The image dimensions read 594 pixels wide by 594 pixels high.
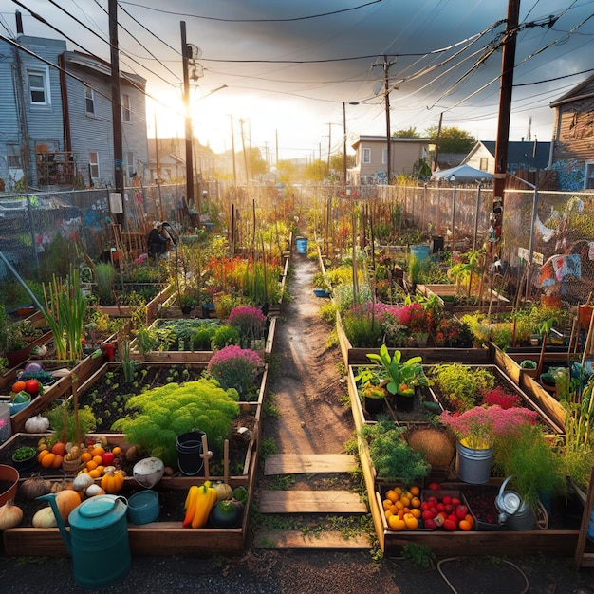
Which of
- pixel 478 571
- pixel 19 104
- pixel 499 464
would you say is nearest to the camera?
pixel 478 571

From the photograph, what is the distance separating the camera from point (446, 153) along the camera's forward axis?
6359 cm

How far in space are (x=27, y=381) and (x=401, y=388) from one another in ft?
13.7

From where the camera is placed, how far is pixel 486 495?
427 centimetres

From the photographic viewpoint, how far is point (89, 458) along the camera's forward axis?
4578mm

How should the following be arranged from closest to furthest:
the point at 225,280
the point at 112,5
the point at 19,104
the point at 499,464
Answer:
the point at 499,464 < the point at 225,280 < the point at 112,5 < the point at 19,104

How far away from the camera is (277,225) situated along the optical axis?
58.3ft

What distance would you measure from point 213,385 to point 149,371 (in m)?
2.03

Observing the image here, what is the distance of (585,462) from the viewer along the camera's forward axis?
4.06 meters

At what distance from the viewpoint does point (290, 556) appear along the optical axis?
3893mm

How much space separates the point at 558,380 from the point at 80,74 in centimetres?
2311

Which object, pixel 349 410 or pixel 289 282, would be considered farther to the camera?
pixel 289 282

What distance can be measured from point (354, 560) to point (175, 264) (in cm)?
831

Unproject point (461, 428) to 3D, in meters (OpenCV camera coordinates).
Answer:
(1.40, 1.12, 4.33)

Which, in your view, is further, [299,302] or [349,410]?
[299,302]

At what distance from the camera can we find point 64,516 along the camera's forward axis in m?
3.87

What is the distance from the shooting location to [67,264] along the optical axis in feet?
36.6

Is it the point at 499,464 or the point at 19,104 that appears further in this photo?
the point at 19,104

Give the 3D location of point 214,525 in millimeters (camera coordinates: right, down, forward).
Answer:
(-628, 1746, 3891)

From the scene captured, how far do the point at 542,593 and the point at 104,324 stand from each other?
21.8 feet

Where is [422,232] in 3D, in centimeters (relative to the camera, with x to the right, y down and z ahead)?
(433, -224, 1753)

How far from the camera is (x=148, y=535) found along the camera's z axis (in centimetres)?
381

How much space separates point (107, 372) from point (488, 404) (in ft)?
15.5
